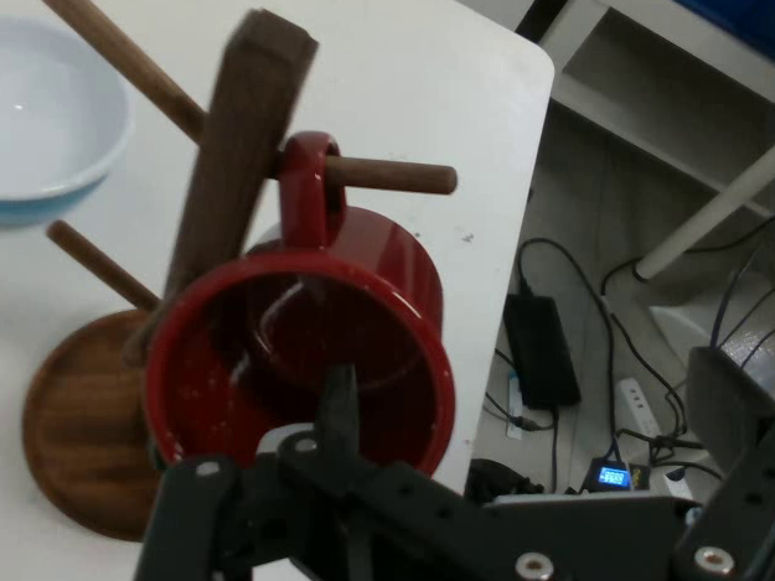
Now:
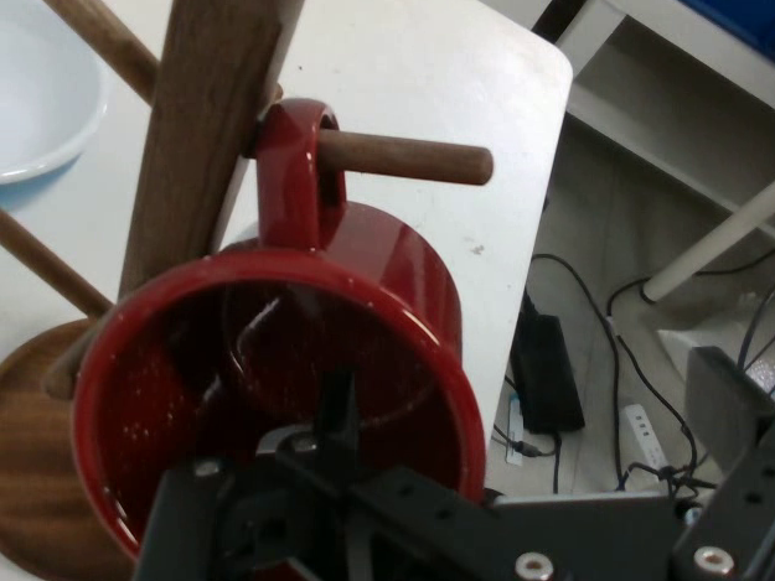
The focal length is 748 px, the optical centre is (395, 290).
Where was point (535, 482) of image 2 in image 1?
[534, 454]
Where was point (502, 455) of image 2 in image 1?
[502, 429]
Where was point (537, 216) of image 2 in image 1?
[522, 206]
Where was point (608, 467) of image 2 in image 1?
[604, 438]
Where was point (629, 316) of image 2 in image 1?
[622, 295]
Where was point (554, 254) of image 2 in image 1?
[549, 238]
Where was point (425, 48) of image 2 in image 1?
[415, 53]
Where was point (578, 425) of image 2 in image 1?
[574, 400]
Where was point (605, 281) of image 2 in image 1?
[599, 262]
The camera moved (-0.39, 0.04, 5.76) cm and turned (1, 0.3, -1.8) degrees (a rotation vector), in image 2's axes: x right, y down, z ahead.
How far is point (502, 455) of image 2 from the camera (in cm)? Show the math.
Same point in image 1: (502, 429)
Lens distortion: small
Without the rotation = (502, 429) rotated by (-1, -0.3, 1.8) degrees = (494, 446)
Disparity in y = 446 − 455 = -9 px, too small to triangulate
Depth by eye ≈ 114.7 cm
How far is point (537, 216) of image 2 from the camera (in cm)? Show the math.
Same point in image 1: (522, 206)
Lens distortion: small
Without the rotation = (522, 206) rotated by (-1, -0.3, 1.8) degrees = (520, 223)
Disparity in x = 520 − 537 = -17 px
Pixels from centre = 520 − 395 = 125 px
Depth = (focal length × move right − pixels from centre × move ahead) / disparity = (748 × (-0.39) − 125 × 5.76) / (-17) = (-291.72 − 720) / (-17) = -1011.72 / (-17) = 59.5 cm
